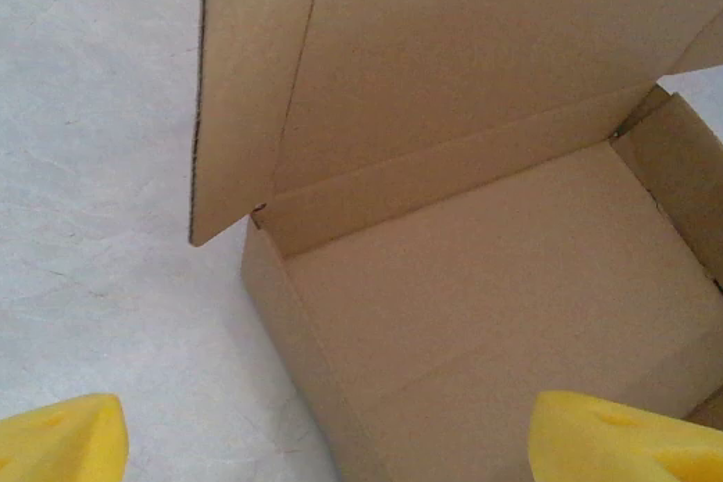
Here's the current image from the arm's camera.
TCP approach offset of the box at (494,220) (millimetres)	210
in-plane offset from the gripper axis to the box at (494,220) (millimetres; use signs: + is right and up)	[+98, -66]
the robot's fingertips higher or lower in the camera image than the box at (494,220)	lower
